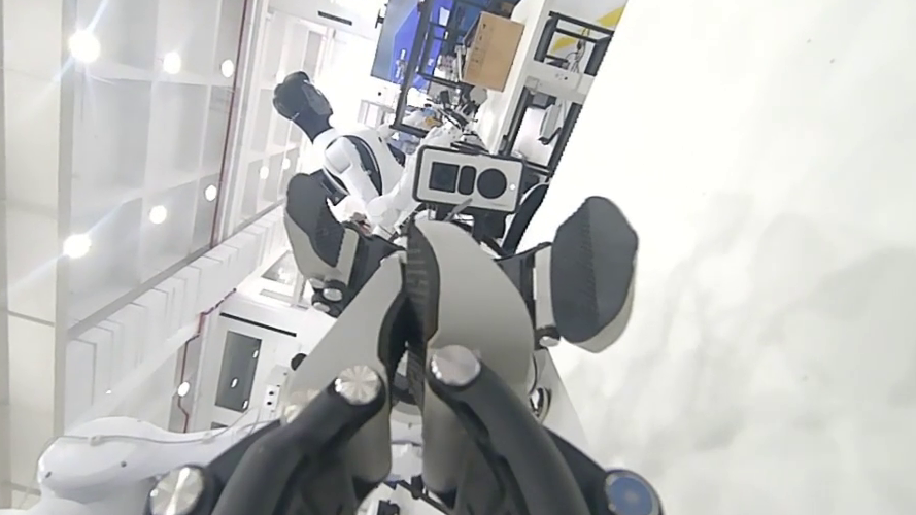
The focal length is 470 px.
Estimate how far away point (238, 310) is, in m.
5.520
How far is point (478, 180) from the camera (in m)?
0.273
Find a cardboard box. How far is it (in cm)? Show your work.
Position in the image: (488, 62)
Edges: (481, 86), (503, 18)
Size in pixels = √((503 - 481)² + (86 - 18)²) = 71 px
Actual size ≈ 22.8 cm
Distance from the camera = focal length · actual size / size in pixels = 470 · 22.8 / 71 = 150.9 cm
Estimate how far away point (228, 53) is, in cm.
502.1
